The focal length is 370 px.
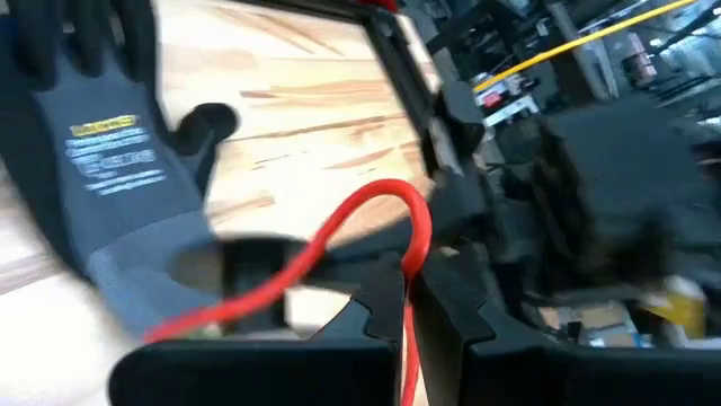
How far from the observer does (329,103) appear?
0.411 m

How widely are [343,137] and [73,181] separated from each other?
0.261m

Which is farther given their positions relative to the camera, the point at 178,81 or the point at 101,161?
the point at 178,81

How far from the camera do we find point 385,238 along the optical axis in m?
0.164

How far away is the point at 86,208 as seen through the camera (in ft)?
0.628

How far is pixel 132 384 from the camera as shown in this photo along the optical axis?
0.117 feet

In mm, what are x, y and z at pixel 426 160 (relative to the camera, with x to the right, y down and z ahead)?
(40, -29, 232)

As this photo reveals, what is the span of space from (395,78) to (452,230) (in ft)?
1.383

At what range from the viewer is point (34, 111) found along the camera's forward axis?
174 millimetres

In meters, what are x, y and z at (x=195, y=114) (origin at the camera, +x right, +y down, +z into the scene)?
(-0.118, -0.065, 0.254)

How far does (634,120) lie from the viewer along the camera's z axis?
11.3cm

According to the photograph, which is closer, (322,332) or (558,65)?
(322,332)

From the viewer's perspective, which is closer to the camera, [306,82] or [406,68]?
[306,82]

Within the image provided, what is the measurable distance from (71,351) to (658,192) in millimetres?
256

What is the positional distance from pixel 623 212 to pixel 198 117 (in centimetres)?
25.0

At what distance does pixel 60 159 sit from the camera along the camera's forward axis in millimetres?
184

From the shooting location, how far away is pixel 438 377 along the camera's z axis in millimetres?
72

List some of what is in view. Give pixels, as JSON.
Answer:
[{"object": "thin red cord", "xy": [326, 235]}]
